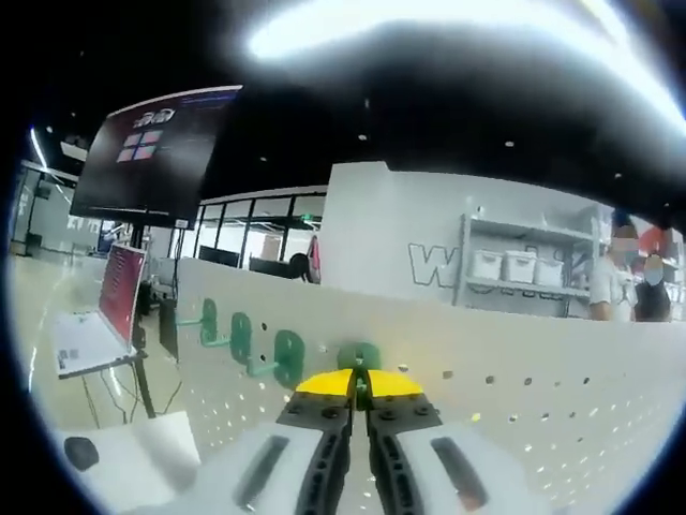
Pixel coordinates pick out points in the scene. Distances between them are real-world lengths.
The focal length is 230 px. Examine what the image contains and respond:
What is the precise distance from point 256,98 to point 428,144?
201.1 cm

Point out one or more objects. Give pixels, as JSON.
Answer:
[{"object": "laptop", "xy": [102, 311]}, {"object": "green hook", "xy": [359, 384]}, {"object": "large dark screen", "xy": [161, 150]}]

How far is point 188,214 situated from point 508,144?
2.630 m

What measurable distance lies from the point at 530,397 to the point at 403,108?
7.826 feet

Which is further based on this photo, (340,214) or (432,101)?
(340,214)

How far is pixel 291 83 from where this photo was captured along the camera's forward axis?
1.644m

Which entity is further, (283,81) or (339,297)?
(283,81)

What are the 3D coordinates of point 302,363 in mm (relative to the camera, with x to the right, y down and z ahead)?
(-36, 67, 140)

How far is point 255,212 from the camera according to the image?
13.702 feet

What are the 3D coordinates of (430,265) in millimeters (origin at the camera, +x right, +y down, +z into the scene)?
(841, 23, 2503)

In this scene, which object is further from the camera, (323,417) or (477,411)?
(477,411)

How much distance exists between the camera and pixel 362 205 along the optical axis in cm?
279.1

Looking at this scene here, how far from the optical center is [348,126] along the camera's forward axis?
7.325 ft

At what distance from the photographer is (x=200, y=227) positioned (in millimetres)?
4564

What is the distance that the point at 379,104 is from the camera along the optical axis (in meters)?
1.832

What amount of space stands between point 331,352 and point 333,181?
3.079m

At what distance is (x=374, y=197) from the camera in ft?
9.039

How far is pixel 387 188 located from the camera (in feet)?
8.910
